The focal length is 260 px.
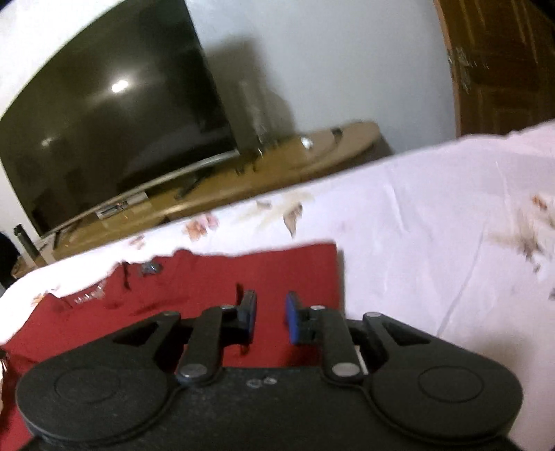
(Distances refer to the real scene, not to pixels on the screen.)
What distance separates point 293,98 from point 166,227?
2.630 feet

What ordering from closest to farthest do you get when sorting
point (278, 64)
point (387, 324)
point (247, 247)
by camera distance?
1. point (387, 324)
2. point (247, 247)
3. point (278, 64)

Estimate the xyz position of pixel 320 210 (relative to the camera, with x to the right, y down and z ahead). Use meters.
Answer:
(0.068, -0.037, 0.350)

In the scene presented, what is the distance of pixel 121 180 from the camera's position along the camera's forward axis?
0.86m

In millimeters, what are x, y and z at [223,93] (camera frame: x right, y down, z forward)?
(-179, -535, 849)

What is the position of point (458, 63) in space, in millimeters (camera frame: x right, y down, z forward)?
(785, -728, 675)

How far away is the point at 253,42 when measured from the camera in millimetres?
816

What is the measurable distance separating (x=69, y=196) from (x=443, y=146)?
1329mm

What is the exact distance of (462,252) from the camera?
0.21m

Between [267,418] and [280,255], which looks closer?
[267,418]

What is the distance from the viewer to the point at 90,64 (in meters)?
0.59

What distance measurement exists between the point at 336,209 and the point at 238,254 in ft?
0.47

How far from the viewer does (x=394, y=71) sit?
85.1 cm

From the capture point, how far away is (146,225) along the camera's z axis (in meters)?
0.76

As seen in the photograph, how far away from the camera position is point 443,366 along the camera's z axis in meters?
0.05

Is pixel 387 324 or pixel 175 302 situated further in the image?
pixel 175 302

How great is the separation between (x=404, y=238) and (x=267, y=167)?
608 mm

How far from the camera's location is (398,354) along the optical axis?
61mm

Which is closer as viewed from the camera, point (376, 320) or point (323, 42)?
point (376, 320)

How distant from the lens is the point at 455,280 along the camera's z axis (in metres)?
0.19

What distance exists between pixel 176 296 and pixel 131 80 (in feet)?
2.58

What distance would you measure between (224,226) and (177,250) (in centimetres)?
8.4

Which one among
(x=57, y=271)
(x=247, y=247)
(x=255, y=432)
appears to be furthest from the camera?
(x=57, y=271)
